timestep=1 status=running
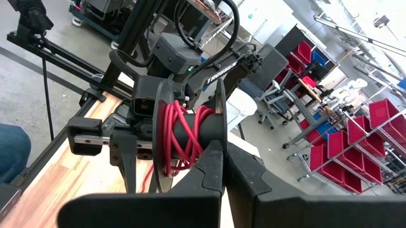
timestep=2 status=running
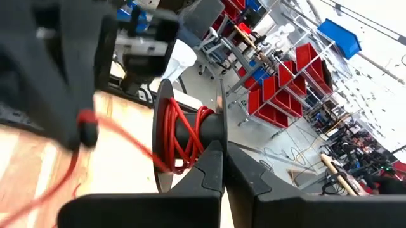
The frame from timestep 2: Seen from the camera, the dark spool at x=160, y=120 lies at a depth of 0.1 m.
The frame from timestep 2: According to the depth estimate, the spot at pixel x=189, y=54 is 1.9 m from the camera.
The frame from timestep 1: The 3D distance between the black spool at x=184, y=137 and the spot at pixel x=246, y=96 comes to 2.1 m.
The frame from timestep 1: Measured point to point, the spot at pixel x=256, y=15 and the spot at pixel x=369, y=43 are 2.7 m apart.
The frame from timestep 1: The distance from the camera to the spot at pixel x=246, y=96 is 2.2 m.
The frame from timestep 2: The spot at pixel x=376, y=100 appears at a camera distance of 3.9 m.
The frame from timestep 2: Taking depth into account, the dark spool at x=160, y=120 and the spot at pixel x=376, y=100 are 5.0 m apart.
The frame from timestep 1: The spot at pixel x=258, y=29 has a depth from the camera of 4.7 m.
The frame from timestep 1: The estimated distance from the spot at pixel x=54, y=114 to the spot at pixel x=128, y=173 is 1.5 m.
